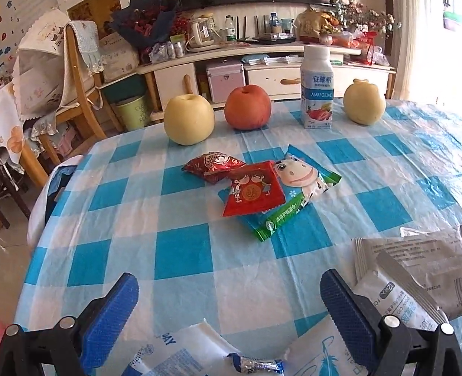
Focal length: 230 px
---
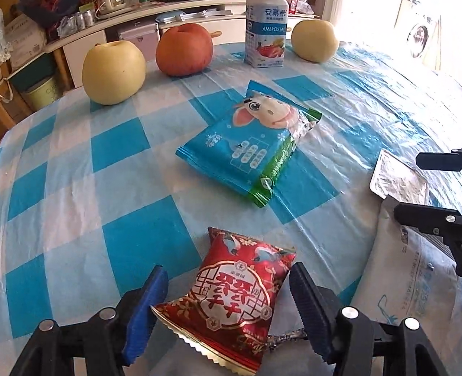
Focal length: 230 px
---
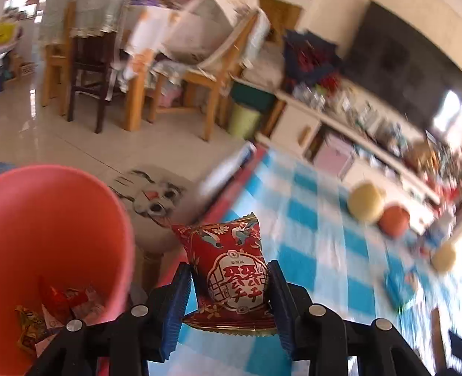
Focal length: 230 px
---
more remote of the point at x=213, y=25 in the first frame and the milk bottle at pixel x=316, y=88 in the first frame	The point at x=213, y=25 in the first frame.
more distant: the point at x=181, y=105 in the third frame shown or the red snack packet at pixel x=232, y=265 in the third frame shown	The point at x=181, y=105 in the third frame shown.
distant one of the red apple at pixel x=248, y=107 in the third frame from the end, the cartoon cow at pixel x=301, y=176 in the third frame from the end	The red apple.
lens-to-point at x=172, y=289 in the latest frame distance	8.9 centimetres.
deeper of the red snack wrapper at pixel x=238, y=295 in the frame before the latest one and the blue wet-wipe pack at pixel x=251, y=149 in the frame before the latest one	The blue wet-wipe pack.
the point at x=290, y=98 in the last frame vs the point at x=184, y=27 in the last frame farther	The point at x=290, y=98 in the last frame.
